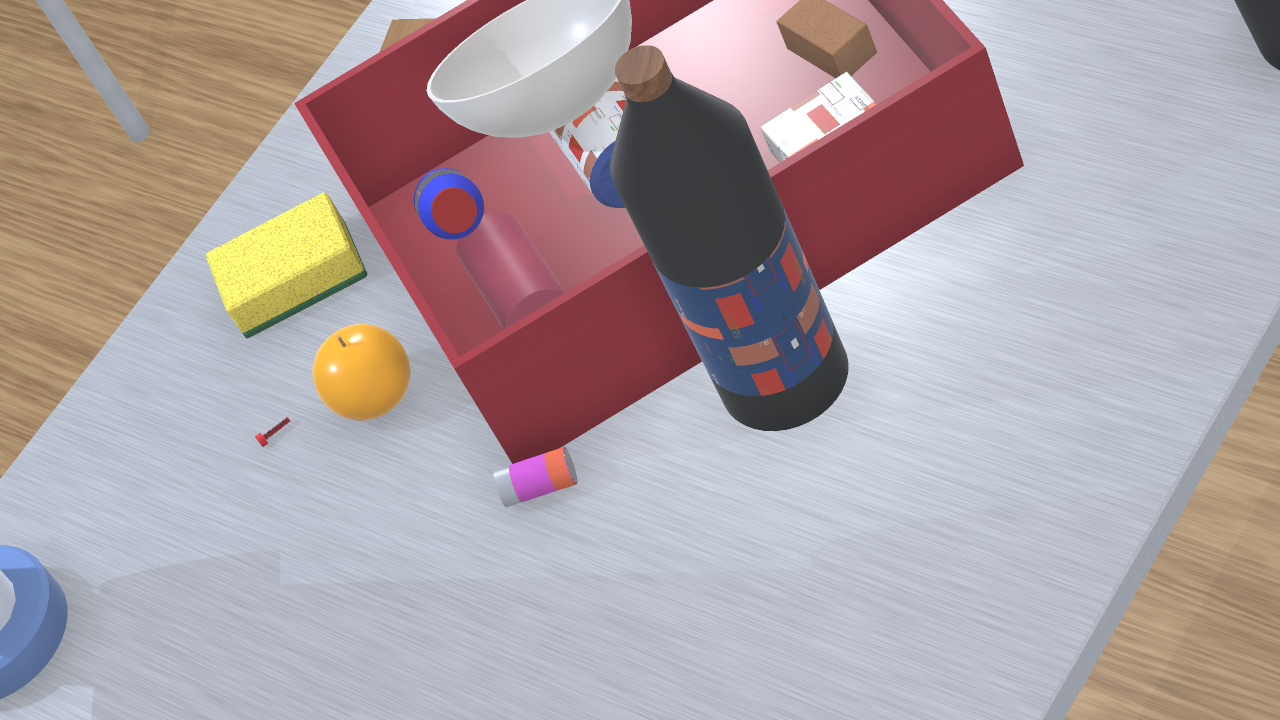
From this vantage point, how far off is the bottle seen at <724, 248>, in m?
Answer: 1.72
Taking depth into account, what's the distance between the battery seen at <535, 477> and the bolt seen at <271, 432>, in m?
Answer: 0.23
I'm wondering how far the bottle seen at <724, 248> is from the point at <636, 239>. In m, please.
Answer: 0.28
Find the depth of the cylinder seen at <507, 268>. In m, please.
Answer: 1.95
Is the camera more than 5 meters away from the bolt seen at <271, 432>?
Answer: no
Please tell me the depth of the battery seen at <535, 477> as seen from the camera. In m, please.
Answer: 1.87
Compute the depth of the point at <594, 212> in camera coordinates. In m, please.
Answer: 2.03
